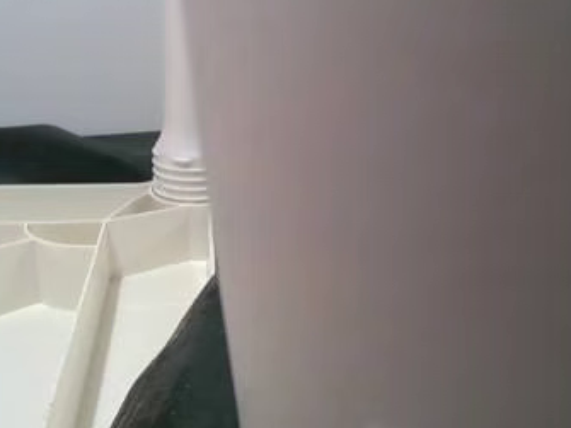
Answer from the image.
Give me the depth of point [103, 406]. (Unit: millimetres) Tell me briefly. The estimated depth of point [103, 406] from the camera is 252 millimetres.
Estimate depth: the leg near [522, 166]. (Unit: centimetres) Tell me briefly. The leg near [522, 166] is at a depth of 4.7 centimetres.
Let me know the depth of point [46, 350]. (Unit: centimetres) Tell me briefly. The distance from the camera to point [46, 350] is 30.4 centimetres.
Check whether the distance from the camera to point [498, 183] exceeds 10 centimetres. Nope.
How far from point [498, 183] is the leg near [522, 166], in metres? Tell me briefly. A straight line from the leg near [522, 166] to point [498, 183] would be 0.002 metres long.
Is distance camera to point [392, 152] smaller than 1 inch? Nope.
